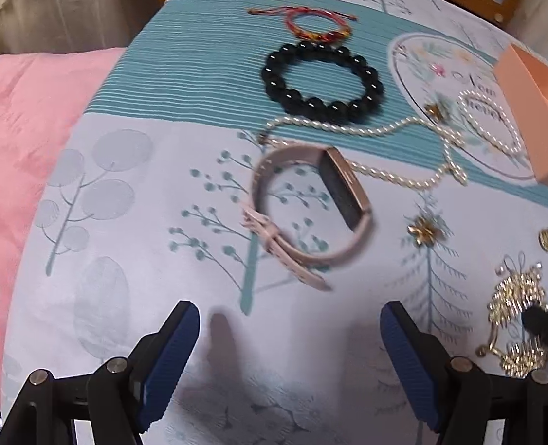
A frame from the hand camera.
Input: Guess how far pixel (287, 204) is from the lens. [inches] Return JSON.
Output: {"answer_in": 6.4}
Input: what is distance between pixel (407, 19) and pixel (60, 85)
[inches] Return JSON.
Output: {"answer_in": 20.2}
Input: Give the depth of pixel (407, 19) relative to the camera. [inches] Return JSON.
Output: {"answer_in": 10.7}
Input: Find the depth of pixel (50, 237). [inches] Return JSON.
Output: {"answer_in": 5.6}
